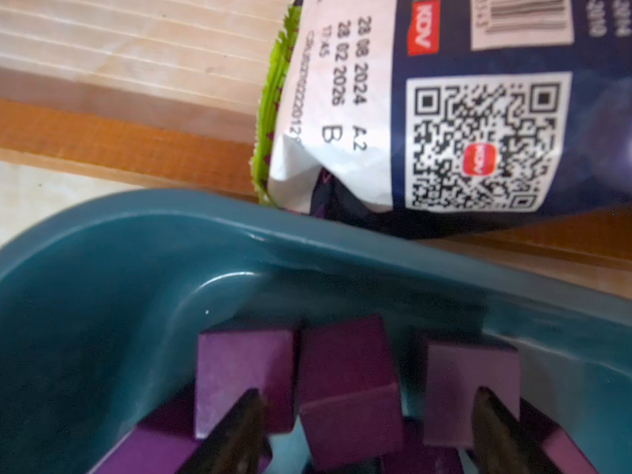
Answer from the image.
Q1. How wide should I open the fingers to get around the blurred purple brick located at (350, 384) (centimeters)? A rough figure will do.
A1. 3 centimeters

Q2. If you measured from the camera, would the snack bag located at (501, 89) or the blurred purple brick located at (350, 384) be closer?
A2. The snack bag

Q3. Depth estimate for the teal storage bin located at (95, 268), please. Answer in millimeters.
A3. 80 millimeters

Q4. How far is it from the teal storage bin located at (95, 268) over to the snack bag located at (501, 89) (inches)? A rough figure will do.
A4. 4 inches

